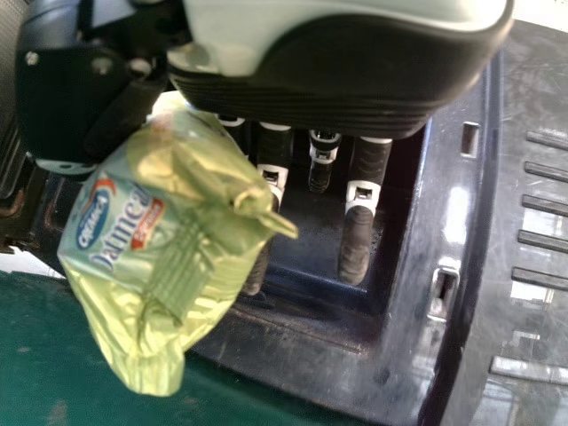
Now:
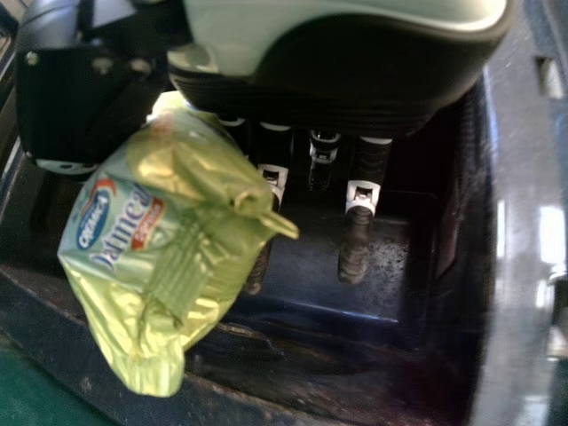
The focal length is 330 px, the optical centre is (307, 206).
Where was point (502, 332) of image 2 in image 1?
[399, 295]
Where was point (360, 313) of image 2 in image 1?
[338, 282]
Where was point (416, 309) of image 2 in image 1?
[383, 283]
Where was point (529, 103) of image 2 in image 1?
[448, 161]
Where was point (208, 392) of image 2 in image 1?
[233, 315]
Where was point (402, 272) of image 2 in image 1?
[375, 252]
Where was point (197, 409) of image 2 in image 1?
[225, 325]
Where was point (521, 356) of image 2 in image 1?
[408, 310]
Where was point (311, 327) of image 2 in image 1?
[296, 289]
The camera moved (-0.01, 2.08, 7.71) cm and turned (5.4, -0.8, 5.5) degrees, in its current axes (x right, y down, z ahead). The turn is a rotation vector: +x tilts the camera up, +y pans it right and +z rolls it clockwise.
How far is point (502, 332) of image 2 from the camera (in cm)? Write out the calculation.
Same point in image 1: (399, 295)
Lens distortion: too large to triangulate
Depth by eye: about 7.8 cm
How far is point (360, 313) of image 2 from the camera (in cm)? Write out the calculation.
Same point in image 1: (338, 282)
Lens distortion: small
With the camera's turn undone = (338, 282) rotated by (-5.4, 0.8, -5.5) degrees = (352, 312)
Shift in x = 352 - 360 = -8 px, too small to triangulate
Depth by eye: about 36.9 cm
